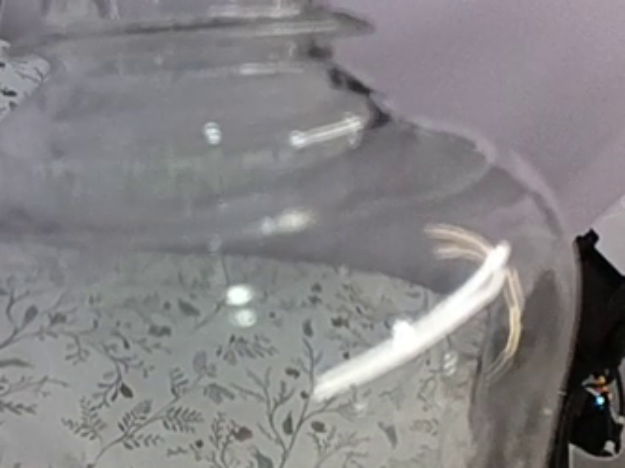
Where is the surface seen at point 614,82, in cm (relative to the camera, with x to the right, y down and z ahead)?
(31.6, -15.2, 60.0)

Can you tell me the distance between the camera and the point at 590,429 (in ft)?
1.675

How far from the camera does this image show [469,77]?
639 millimetres

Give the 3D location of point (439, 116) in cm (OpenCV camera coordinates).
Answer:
(13.7, -12.4, 66.7)

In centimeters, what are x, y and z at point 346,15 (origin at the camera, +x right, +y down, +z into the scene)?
(3.7, -21.8, 61.4)

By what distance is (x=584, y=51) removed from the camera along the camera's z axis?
1.950ft

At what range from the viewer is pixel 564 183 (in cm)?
66.4

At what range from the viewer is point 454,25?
2.031 feet

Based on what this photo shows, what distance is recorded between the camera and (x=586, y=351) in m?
0.453

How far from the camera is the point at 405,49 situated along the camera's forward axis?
644 mm

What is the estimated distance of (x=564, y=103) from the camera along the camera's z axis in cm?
62.4

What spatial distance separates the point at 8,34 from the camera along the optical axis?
29.93 inches
